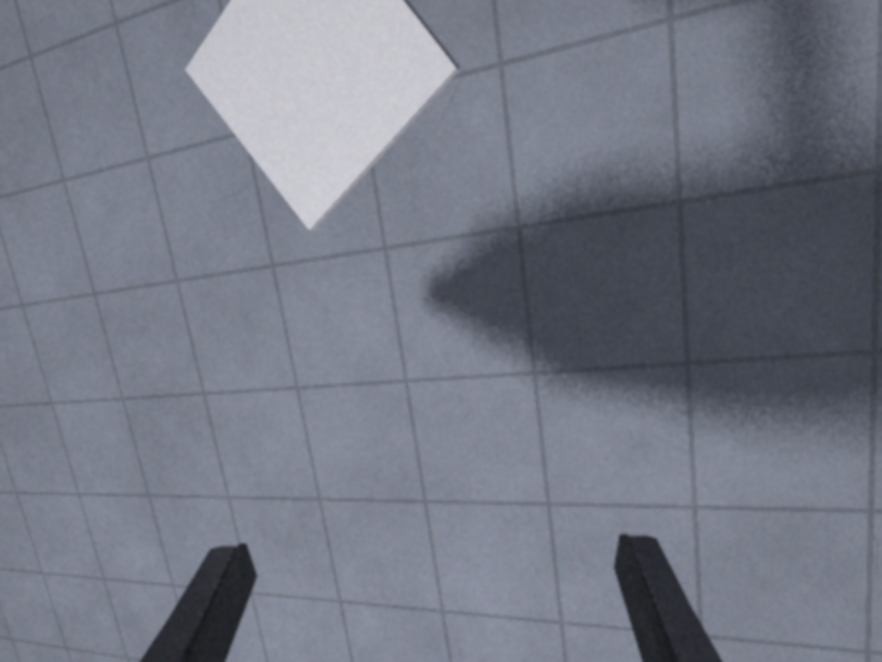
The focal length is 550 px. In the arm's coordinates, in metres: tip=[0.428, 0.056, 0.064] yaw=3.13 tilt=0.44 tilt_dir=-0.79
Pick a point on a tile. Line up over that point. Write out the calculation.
Tile: at (319, 76)
Where the gripper would land: (536, 405)
Gap right in the image ≈ -0.080 m
Gap up in the image ≈ 0.123 m
Image right, in the arm's axes = (cos(yaw), sin(yaw)) = (cos(3.13), sin(3.13)) = (-1.000, 0.012)
Image up, in the arm's axes = (-sin(yaw), cos(yaw)) = (-0.012, -1.000)
Move = gap right × image right + gap up × image up = -0.080 × (-1.000, 0.012) + 0.123 × (-0.012, -1.000) = (0.079, -0.124) m
New position = tip + move = (0.428, 0.056) + (0.079, -0.124) = (0.507, -0.068) m
Distance to move = √(0.079² + (-0.124)²) = 0.147 m
Lined up before the move (within 0.02 m)? 0.147 ≥ 0.02, so no
